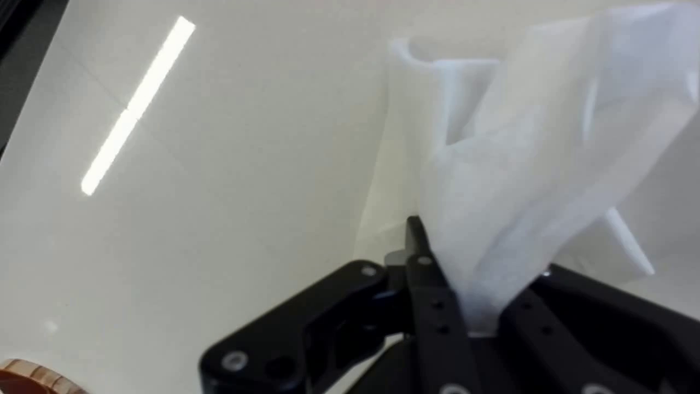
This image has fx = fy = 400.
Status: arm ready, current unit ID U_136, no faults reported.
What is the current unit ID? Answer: The current unit ID is U_136.
Does the surface at (150, 238) appear closer to the camera than the surface at (216, 376) in this picture? Yes or no? Answer: No
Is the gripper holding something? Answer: Yes, it is.
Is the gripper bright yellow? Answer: No, the gripper is black.
Say whether the surface at (570, 370) sits closer to the lens than the napkin seen at (525, 154) does. Yes or no? Answer: Yes
Which is farther from the spot the photo was taken from, the surface at (502, 142) or the surface at (156, 90)? Answer: The surface at (156, 90), it's more distant.
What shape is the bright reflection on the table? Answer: It is a long, narrow strip.
